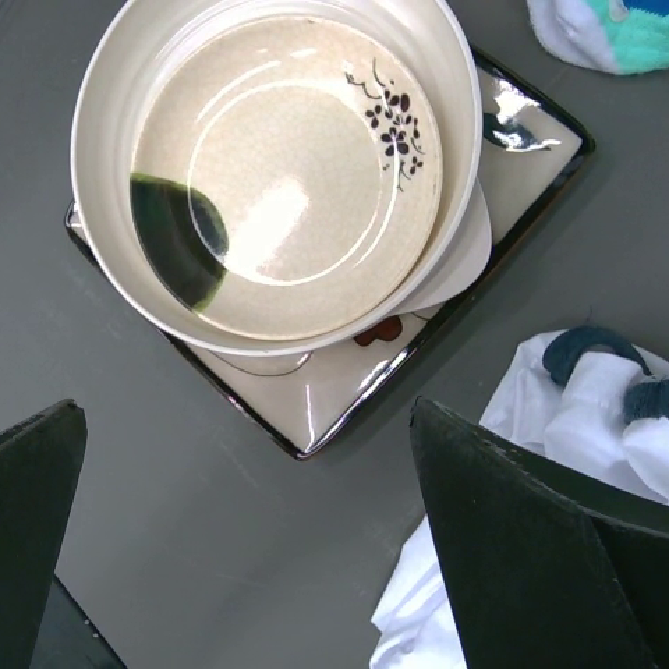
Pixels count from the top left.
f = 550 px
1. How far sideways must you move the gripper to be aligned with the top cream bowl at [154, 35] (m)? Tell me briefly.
0.049 m left, roughly.
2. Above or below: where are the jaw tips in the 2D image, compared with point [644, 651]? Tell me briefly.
The jaw tips appear above point [644, 651] in the 2D image.
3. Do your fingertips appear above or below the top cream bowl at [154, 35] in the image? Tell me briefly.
In the image, the fingertips are below the top cream bowl at [154, 35].
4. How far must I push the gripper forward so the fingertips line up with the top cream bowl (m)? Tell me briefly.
0.213 m or so.
